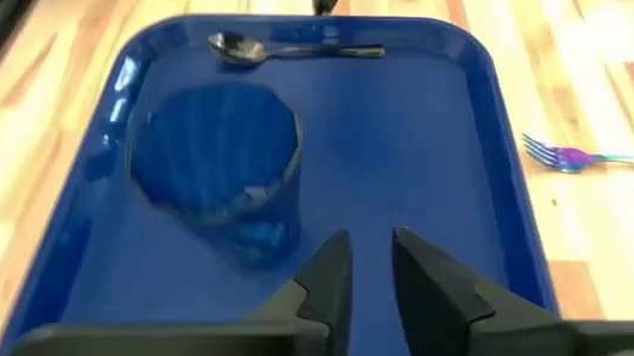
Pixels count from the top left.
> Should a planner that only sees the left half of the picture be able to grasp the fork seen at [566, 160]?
no
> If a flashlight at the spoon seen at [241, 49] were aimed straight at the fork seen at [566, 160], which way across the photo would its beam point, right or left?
right
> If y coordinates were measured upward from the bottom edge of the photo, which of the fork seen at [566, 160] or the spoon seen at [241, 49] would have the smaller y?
the fork
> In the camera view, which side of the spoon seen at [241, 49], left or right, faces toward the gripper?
right
